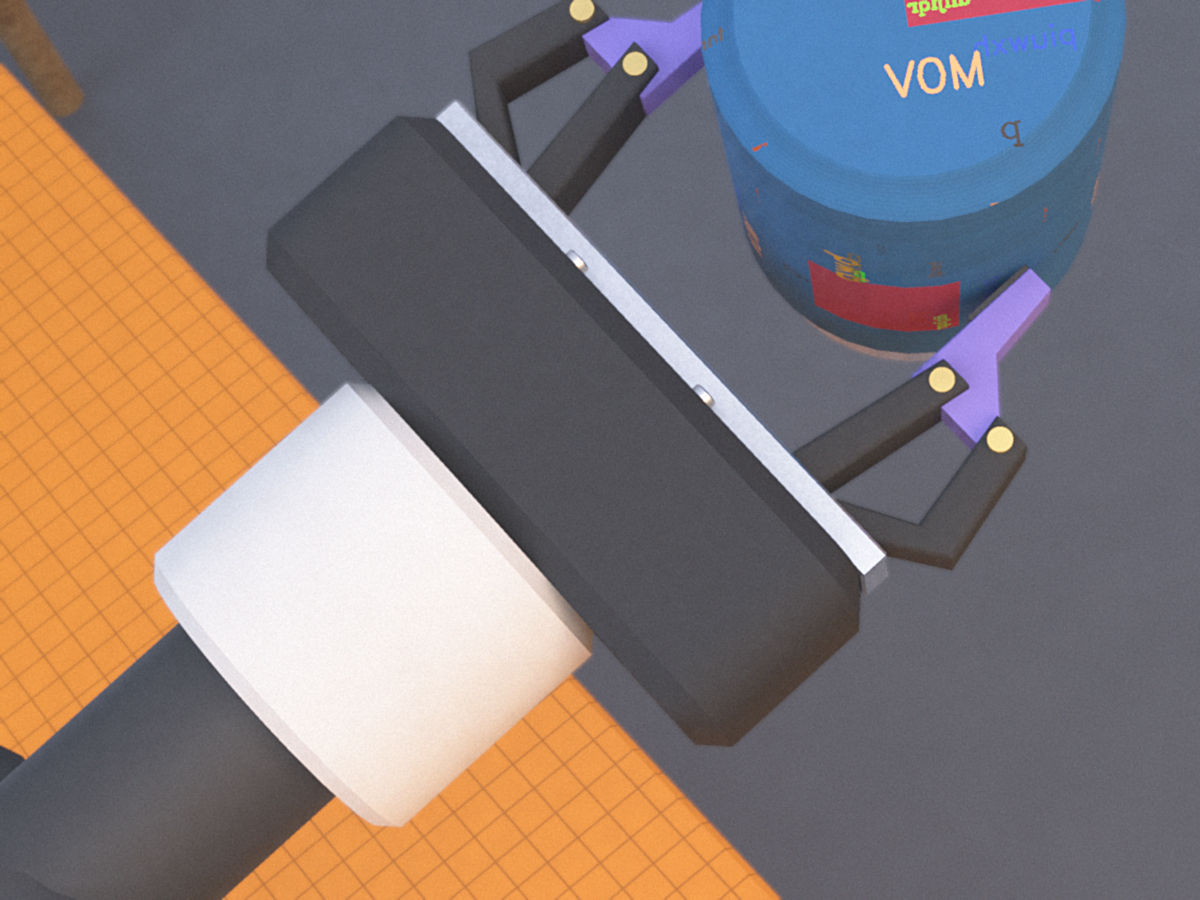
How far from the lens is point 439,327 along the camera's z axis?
488mm

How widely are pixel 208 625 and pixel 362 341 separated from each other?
57mm

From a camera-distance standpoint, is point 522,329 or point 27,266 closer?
point 522,329

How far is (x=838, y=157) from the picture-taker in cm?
45.3

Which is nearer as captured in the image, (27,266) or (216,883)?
(216,883)

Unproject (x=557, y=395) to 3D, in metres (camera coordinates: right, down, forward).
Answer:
(-0.007, -0.010, 0.483)

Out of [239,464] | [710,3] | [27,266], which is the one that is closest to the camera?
[710,3]

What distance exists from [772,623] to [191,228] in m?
1.41

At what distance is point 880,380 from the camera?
161.1cm

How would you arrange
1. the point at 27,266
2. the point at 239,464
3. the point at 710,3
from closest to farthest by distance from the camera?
the point at 710,3 → the point at 239,464 → the point at 27,266

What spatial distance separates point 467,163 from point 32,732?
0.33m

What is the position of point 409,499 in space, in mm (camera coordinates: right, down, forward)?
(-33, 9, 475)

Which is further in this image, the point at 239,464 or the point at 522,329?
the point at 239,464

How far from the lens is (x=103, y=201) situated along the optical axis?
2.902 ft

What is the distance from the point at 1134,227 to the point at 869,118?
1.20 m

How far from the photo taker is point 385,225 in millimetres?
493

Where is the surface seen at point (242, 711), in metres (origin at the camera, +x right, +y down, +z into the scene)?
(-0.063, 0.046, 0.483)

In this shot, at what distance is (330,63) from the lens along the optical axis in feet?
6.21

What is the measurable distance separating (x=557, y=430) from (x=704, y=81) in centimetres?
132.9

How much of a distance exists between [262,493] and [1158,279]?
46.45 inches

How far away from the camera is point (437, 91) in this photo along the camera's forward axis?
6.067 feet

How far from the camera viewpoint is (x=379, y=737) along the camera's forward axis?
477 mm

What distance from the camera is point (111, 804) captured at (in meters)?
0.48
